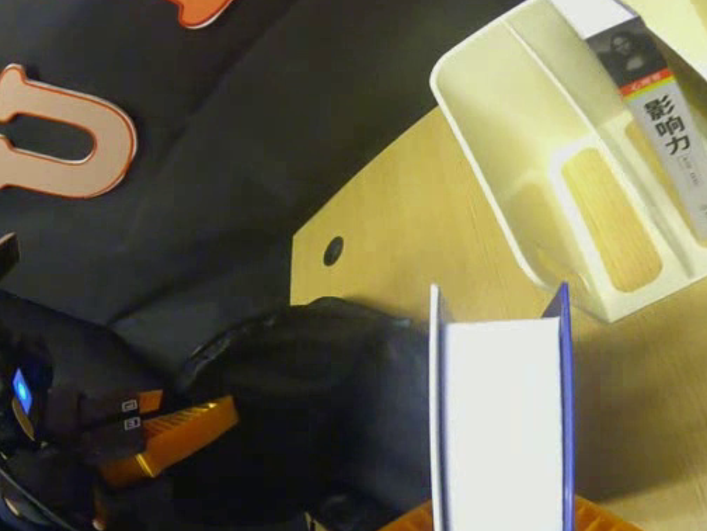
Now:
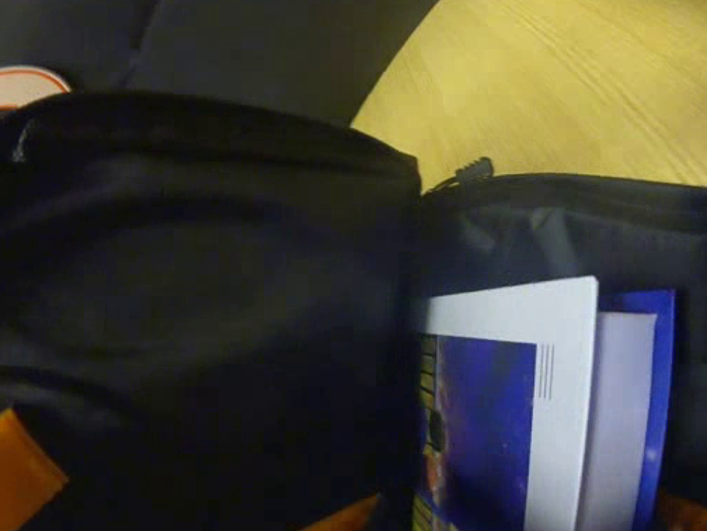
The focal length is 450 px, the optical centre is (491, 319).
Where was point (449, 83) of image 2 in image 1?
[408, 205]
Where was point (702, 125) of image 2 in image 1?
[519, 296]
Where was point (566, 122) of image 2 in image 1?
[463, 269]
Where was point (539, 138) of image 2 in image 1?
[448, 273]
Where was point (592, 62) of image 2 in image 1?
[486, 237]
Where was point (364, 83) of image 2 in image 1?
[350, 169]
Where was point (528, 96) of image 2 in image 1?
[449, 242]
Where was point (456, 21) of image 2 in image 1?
[425, 153]
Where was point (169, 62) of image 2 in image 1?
[216, 128]
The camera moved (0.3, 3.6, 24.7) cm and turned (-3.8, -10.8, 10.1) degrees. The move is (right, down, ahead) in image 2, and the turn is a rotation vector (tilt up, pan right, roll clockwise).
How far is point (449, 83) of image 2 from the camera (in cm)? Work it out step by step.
In image 1: (408, 205)
Lens distortion: too large to triangulate
Depth by eye ≈ 36.0 cm
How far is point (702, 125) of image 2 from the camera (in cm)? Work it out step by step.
In image 1: (519, 296)
Lens distortion: too large to triangulate
Depth by eye ≈ 17.5 cm
